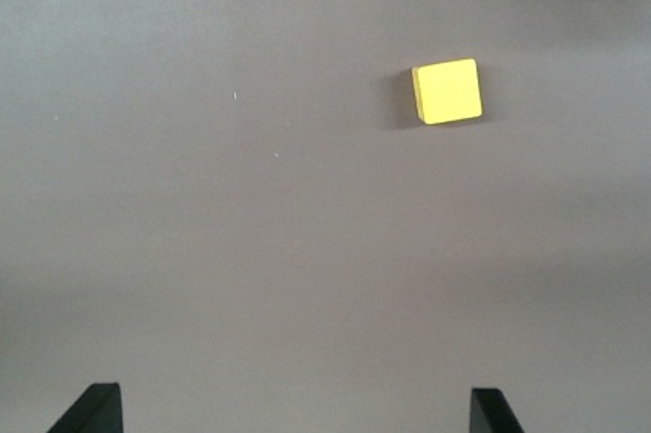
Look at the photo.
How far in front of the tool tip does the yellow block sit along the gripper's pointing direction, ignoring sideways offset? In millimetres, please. Approx. 354 millimetres.
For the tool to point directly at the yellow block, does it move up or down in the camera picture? Up.
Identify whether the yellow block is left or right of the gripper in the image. Right.
